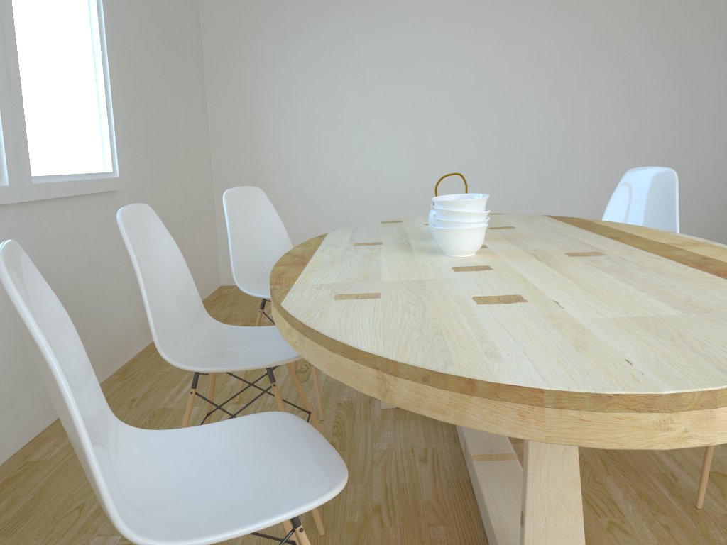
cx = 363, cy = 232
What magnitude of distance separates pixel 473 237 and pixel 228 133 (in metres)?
3.82

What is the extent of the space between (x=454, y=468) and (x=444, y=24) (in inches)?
150

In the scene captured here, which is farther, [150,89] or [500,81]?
[500,81]

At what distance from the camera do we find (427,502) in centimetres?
182

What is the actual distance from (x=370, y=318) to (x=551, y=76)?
14.4 ft

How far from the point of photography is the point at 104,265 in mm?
3074

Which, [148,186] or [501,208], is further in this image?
[501,208]

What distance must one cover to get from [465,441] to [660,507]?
570mm

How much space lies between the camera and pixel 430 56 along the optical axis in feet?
16.3

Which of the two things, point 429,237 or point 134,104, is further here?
point 134,104

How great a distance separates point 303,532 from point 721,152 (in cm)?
507

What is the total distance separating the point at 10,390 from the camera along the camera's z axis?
2263 mm

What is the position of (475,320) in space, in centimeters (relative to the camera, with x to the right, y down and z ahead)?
(18, 14, 102)

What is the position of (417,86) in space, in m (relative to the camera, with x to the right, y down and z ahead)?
(0.43, -1.17, 5.00)

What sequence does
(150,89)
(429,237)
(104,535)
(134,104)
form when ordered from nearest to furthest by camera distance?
(104,535)
(429,237)
(134,104)
(150,89)

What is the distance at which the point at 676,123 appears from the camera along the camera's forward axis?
4.99 metres

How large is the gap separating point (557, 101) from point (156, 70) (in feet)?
9.94

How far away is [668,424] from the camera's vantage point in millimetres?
692

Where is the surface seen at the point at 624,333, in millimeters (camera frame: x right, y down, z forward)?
(377, 146, 908)

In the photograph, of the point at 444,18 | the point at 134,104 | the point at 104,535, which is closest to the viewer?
the point at 104,535

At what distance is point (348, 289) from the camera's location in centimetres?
132

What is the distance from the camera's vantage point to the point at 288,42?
4.99 m

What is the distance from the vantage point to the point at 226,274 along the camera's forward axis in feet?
17.1
